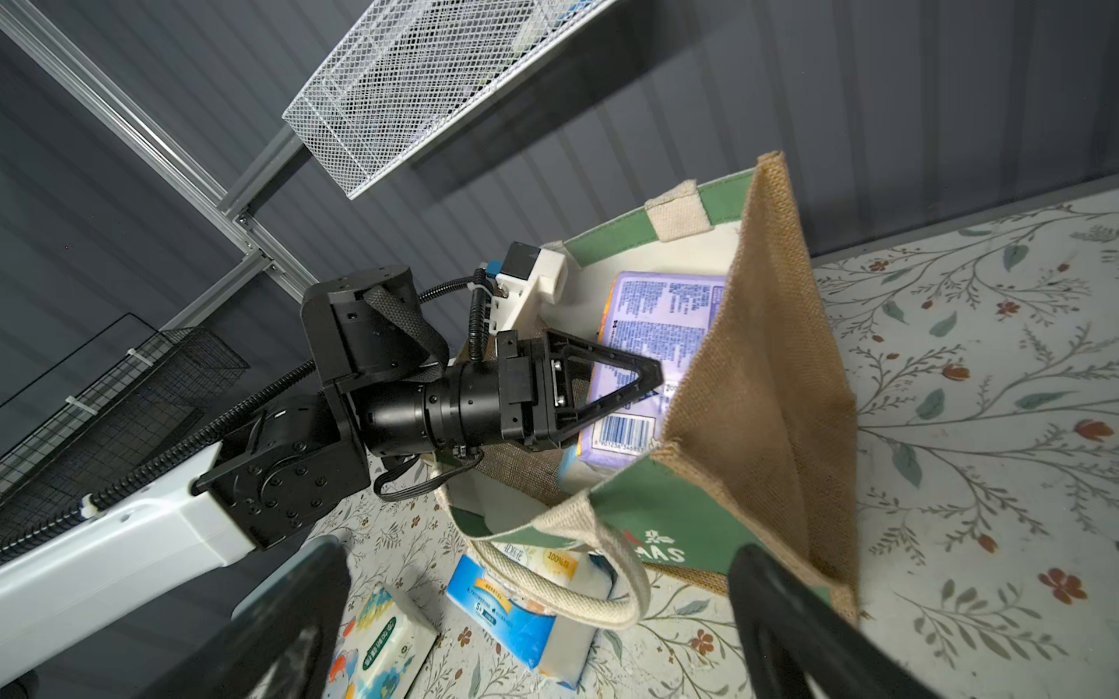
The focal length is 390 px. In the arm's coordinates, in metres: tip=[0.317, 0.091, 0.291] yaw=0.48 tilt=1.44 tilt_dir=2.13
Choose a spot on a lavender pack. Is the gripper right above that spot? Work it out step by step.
Lavender pack: pixel (660, 308)
Where the gripper would land: below the picture
Gap right in the picture: about 0.045 m
Gap up in the picture: about 0.183 m
Picture right, in the arm's axes = (cos(yaw), sin(yaw)) = (cos(0.48), sin(0.48)) = (0.887, 0.462)
Picture up, in the arm's axes = (-sin(yaw), cos(yaw)) = (-0.462, 0.887)
Move = gap right * picture right + gap up * picture up = 0.045 * (0.887, 0.462) + 0.183 * (-0.462, 0.887) = (-0.045, 0.183) m
Goal = tip + move = (0.317, 0.091) + (-0.045, 0.183) = (0.272, 0.274) m
Length of the move = sqrt((-0.045)^2 + 0.183^2) = 0.188 m
Lined up (within 0.02 m)? 0.188 >= 0.02, so no
